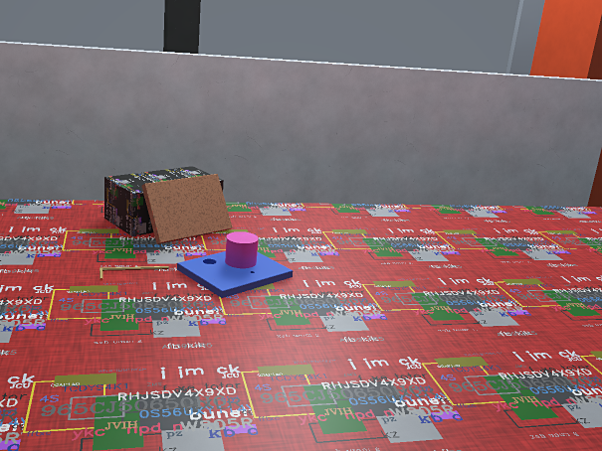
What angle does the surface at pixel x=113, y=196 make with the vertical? 0°
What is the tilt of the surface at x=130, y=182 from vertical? 90°
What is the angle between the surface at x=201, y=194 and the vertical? 32°
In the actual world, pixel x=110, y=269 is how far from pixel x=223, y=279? 0.125 m
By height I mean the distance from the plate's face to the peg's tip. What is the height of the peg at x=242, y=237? 0.030 m
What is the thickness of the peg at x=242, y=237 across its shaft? 0.036 m
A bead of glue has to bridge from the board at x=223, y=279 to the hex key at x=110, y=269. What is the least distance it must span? 0.009 m
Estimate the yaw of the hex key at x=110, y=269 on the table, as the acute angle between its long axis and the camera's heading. 72°
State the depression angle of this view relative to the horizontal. 20°
